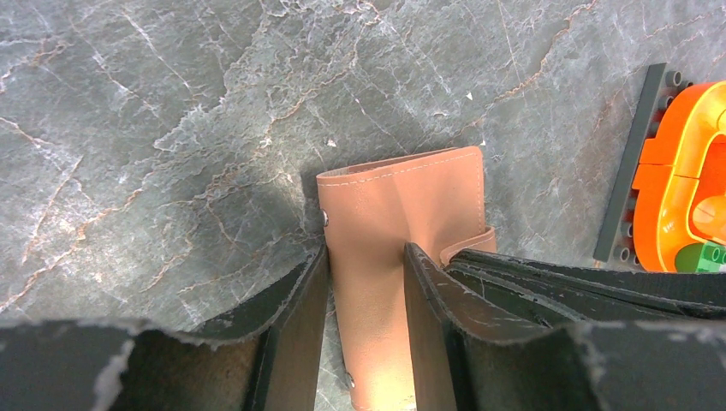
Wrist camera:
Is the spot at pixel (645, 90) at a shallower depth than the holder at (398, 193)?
no
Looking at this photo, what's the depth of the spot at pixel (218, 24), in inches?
Roughly 4.9 in.
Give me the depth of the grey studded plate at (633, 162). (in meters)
Close to 0.226 m.
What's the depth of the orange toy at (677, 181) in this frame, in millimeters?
I'd say 215 mm.
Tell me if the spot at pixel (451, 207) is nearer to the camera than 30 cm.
yes
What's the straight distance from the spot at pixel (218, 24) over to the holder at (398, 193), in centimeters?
They're about 8.5 cm apart.
